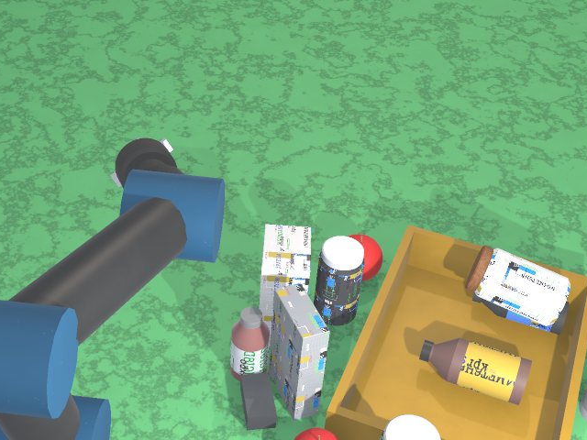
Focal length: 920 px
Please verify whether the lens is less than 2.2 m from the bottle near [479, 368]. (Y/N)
Y

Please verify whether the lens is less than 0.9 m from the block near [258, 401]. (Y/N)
N

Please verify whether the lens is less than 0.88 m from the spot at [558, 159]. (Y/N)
N

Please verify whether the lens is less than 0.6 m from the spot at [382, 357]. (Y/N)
N

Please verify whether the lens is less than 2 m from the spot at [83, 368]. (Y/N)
Y

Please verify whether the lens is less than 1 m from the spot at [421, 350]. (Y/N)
N

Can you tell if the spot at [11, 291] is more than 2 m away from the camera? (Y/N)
N

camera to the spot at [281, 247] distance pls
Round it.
about 1.3 m

